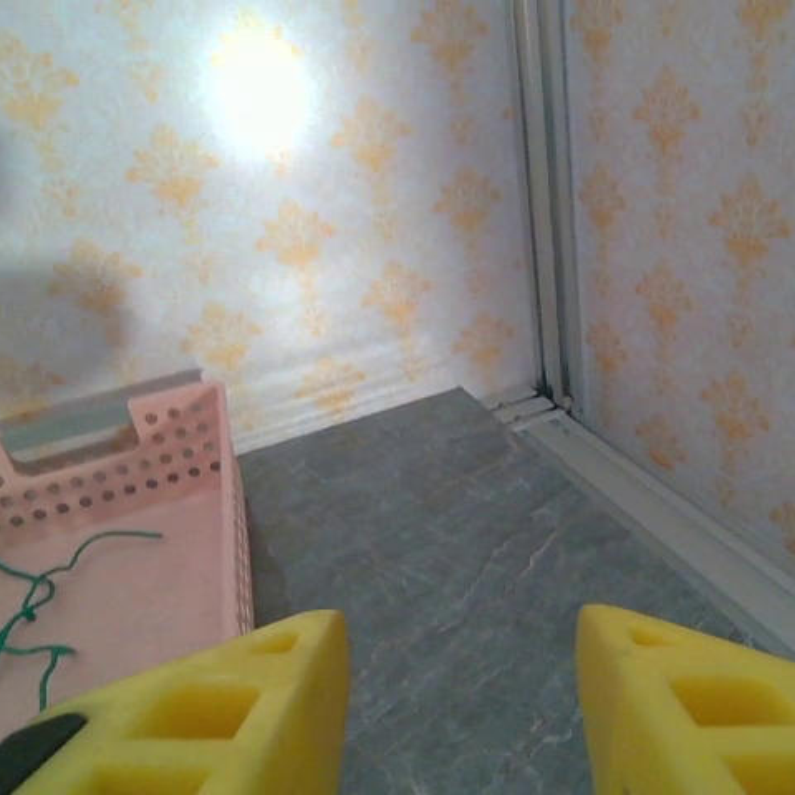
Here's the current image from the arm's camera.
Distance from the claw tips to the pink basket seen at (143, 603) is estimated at thirty-four centimetres.
